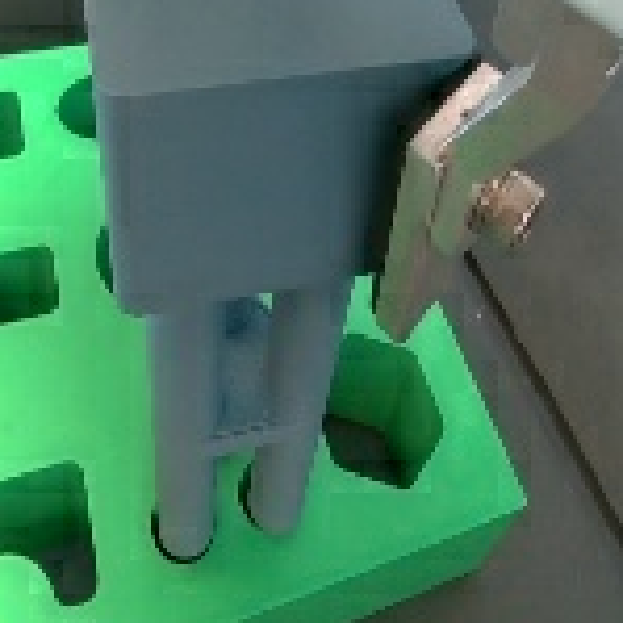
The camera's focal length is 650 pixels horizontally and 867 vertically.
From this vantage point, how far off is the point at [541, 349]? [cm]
34.0 cm
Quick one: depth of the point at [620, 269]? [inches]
12.8 in
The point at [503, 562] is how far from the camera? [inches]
11.6 in
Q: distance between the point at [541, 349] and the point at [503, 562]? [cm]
8.8 cm
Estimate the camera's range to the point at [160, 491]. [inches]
7.6 in
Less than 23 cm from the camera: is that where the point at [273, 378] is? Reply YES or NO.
YES
